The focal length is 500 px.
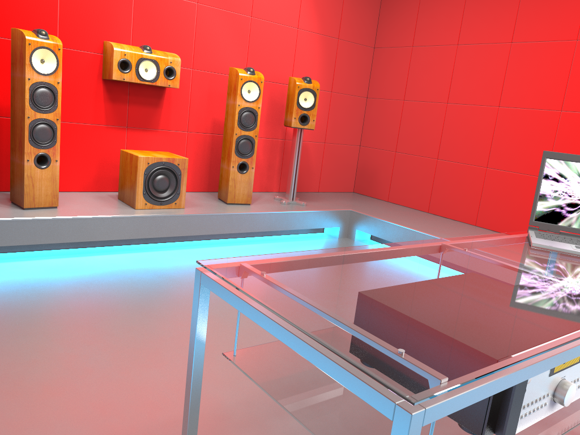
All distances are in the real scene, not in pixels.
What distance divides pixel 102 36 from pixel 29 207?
1.36 meters

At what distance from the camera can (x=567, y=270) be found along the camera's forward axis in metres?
1.28

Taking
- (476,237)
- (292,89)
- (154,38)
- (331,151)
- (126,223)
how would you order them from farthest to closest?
(331,151)
(292,89)
(154,38)
(126,223)
(476,237)

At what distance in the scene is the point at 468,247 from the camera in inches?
55.2

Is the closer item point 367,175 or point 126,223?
point 126,223

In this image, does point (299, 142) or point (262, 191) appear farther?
point (262, 191)

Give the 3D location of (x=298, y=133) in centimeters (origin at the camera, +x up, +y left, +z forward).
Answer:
(70, -7, 418)

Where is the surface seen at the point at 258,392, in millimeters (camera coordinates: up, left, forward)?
(-634, 114, 1822)

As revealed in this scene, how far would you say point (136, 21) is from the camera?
368 cm

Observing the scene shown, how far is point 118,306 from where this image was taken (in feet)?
7.91

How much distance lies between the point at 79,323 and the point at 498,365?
6.33 ft

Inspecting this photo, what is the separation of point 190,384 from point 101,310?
1.48m

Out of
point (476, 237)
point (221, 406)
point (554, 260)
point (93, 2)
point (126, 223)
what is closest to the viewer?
point (554, 260)

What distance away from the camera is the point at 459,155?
4390 millimetres

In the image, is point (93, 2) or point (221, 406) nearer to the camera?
point (221, 406)

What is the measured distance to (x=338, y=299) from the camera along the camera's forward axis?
0.88 meters

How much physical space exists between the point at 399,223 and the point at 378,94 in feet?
5.61

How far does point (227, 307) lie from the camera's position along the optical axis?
255 cm

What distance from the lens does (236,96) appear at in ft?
12.3

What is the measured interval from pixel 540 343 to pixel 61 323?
197 cm

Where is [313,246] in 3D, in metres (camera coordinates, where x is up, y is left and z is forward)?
(-0.23, -0.19, 3.96)

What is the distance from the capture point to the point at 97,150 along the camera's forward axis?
3722 mm

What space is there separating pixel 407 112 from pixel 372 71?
0.66m
